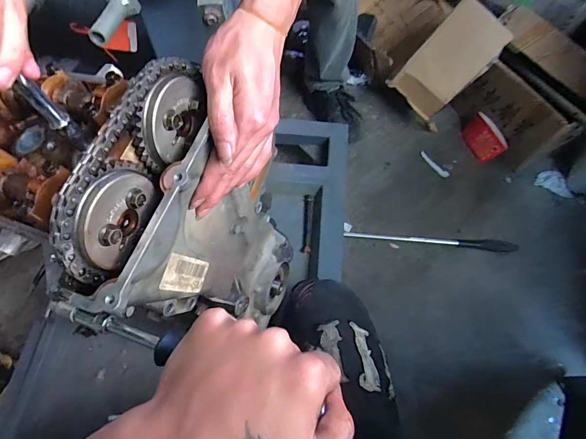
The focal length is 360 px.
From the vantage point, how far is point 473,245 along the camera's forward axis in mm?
980

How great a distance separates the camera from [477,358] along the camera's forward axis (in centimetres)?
88.0

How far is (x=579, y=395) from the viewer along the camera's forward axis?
82.7 centimetres

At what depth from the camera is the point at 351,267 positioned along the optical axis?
36.90 inches

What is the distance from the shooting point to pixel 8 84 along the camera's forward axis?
0.722 ft

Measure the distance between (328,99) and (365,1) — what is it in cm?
47.6

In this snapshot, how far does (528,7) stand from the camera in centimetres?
104.0

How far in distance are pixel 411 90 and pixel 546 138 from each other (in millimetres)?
365

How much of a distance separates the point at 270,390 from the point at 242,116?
20.1 centimetres

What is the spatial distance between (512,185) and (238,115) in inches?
41.31

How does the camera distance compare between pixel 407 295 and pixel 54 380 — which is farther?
pixel 407 295

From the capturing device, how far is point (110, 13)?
39.1cm

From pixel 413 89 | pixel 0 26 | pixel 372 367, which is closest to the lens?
pixel 0 26

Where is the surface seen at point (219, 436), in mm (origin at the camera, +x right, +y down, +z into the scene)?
(-36, 104, 169)

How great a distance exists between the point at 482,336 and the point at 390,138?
600mm

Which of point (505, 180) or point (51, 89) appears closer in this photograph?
point (51, 89)

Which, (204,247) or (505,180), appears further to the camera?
(505,180)

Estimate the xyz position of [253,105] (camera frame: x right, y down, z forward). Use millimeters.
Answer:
(-33, -91, 286)

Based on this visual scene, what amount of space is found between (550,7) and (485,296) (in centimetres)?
80.5

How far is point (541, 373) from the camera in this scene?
2.834 feet

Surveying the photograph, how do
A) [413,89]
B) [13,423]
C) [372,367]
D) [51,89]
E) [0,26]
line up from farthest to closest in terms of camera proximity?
[413,89]
[13,423]
[372,367]
[51,89]
[0,26]

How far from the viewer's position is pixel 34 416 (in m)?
0.648

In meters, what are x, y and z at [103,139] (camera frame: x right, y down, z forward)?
(-0.128, -0.054, 0.234)
